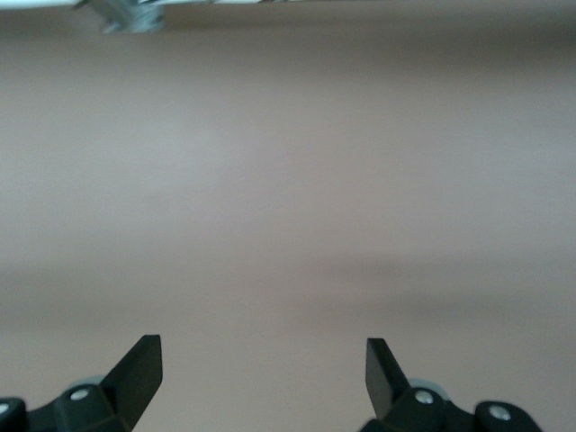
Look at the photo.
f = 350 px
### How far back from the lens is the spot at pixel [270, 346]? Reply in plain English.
Roughly 0.577 m.

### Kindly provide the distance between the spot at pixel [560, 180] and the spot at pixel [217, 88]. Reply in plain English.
Estimated: 0.562 m.

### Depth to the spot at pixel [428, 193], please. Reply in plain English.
It's roughly 0.552 m from the lens.

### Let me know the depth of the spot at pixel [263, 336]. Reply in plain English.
0.577 m.

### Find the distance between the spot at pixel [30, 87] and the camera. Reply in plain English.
It's roughly 0.577 m from the lens.

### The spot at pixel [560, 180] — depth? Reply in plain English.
Depth: 0.541 m.

